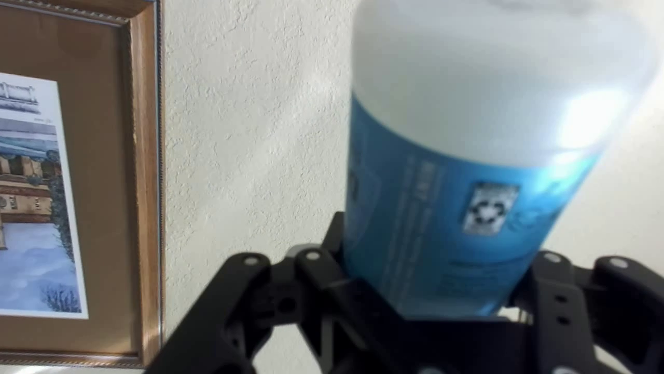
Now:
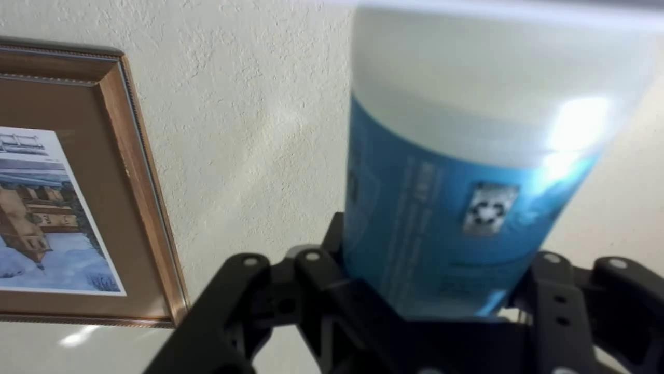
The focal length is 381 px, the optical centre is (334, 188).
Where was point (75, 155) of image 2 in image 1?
[74, 115]
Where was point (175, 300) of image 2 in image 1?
[150, 324]
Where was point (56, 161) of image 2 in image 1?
[47, 122]
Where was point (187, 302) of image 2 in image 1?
[162, 329]
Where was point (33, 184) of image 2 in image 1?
[9, 152]
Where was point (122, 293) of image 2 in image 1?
[83, 314]
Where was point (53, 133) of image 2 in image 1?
[54, 84]
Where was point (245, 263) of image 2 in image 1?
on the gripper
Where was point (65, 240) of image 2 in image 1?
[28, 234]
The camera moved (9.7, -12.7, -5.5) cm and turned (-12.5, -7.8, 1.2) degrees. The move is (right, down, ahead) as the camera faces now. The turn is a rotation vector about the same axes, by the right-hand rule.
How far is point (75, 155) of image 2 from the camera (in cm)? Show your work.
Same point in image 1: (74, 115)
Lens distortion: small
Corrected for the turn = (74, 115) rotated by (12.5, 7.8, -1.2) degrees = (128, 38)
Disparity in y = 38 - 155 = -117 px
Pixels from centre = 38 - 188 = -150 px
Depth = (focal length × move down - pixels from centre × move ahead) / disparity = (381 × (-12.7) - (-150) × (-5.5)) / (-117) = (-4838.7 - 825) / (-117) = -5663.7 / (-117) = 48.4 cm
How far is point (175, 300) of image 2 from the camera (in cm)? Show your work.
Same point in image 1: (150, 324)
Lens distortion: small
Corrected for the turn = (150, 324) rotated by (12.5, 7.8, -1.2) degrees = (220, 234)
Disparity in y = 234 - 300 = -66 px
Pixels from centre = 234 - 188 = 46 px
Depth = (focal length × move down - pixels from centre × move ahead) / disparity = (381 × (-12.7) - 46 × (-5.5)) / (-66) = (-4838.7 - (-253)) / (-66) = -4585.7 / (-66) = 69.5 cm
